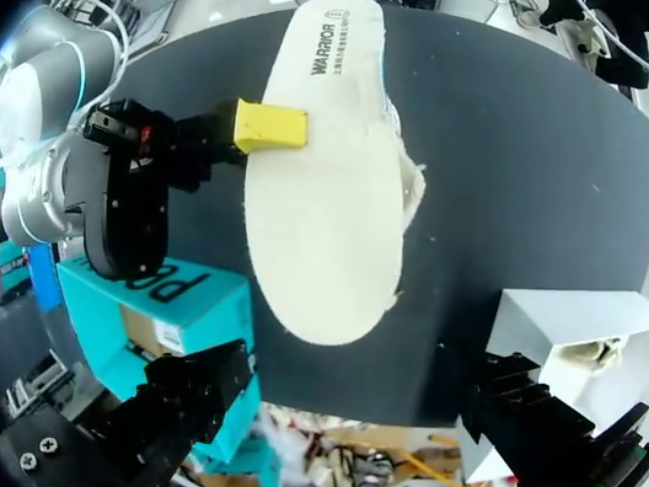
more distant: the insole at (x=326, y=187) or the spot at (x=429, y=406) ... spot at (x=429, y=406)
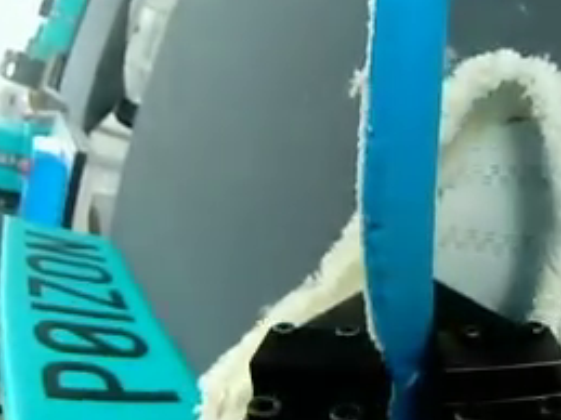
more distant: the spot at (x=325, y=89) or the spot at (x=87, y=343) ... spot at (x=87, y=343)
